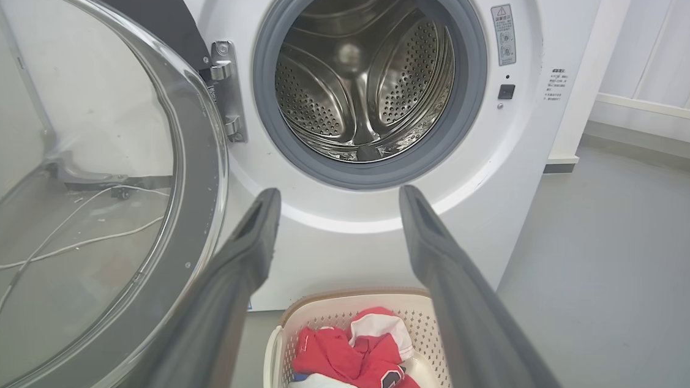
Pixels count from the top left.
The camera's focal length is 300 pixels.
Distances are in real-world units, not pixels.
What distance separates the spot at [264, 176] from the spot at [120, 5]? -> approx. 11.5 inches
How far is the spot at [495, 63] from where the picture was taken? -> approx. 16.4 inches
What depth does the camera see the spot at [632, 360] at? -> approx. 22.7 inches
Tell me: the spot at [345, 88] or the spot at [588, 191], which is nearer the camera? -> the spot at [345, 88]
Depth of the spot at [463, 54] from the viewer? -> approx. 16.5 inches
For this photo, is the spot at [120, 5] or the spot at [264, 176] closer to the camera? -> the spot at [120, 5]
